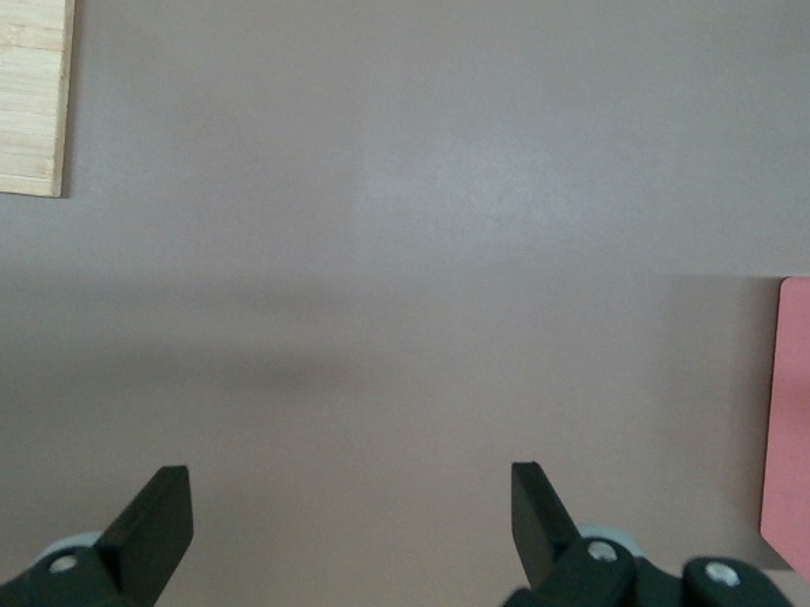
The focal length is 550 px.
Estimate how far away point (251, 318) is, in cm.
60.2
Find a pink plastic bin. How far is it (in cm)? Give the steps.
Location: (800, 493)
Edge pixels: (798, 278), (798, 572)
Size in the image = 572 - 278 = 294 px
Physical size ≈ 29.9 cm
Depth = focal length × physical size / size in the image = 550 × 29.9 / 294 = 55.9 cm
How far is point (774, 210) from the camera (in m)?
0.590
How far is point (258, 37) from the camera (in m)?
0.580
